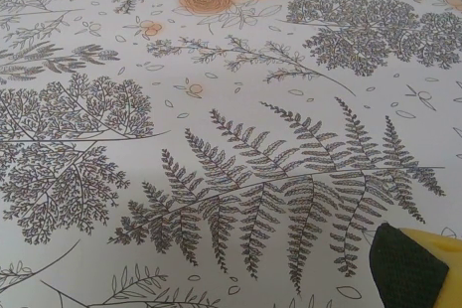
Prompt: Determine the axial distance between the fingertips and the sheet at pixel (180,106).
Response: It's 0.134 m.

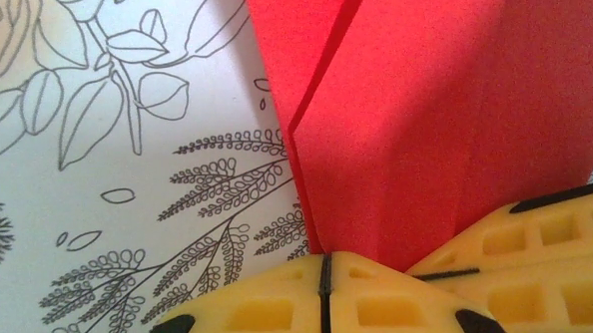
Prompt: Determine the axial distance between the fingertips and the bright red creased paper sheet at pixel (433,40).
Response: It's 0.017 m.

